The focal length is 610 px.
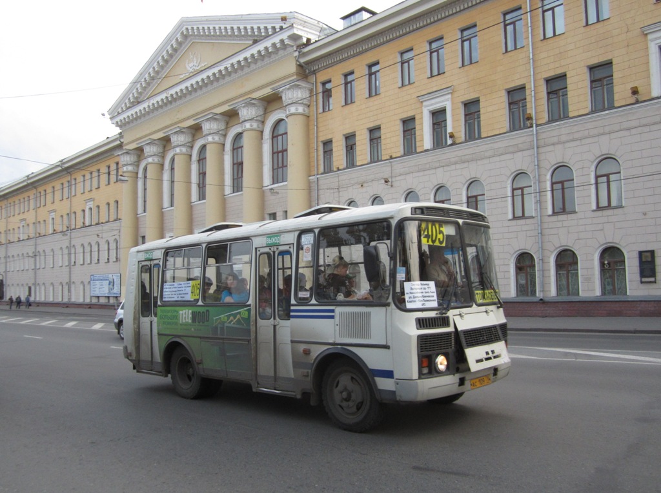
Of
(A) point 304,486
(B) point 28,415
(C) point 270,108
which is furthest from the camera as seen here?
(C) point 270,108

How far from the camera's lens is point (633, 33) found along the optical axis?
22953 millimetres

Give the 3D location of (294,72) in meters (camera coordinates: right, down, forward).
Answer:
(-2.11, -10.07, 35.22)

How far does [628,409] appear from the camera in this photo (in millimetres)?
7492

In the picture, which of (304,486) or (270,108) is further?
(270,108)

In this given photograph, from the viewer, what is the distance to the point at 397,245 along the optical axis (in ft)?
21.7

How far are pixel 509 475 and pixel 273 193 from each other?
1301 inches

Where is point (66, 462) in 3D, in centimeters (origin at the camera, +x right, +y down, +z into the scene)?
(-270, 221, 625)

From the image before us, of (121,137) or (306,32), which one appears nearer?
(306,32)

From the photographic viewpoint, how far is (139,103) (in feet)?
157

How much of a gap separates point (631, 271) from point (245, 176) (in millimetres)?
23506

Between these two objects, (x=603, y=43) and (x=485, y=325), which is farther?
(x=603, y=43)

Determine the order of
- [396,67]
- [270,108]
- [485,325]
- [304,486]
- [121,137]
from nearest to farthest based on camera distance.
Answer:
1. [304,486]
2. [485,325]
3. [396,67]
4. [270,108]
5. [121,137]

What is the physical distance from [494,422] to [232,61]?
3541cm

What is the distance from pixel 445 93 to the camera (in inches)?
1129

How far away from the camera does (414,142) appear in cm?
3028

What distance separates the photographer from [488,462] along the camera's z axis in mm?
5617

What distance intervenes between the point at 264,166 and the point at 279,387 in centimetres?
3163

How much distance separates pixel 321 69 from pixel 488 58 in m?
10.8

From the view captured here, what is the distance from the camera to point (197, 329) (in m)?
9.31

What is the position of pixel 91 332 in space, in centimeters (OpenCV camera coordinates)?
(-1000, 359, 2550)

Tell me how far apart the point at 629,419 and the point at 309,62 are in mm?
31043

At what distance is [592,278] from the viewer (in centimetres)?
2388
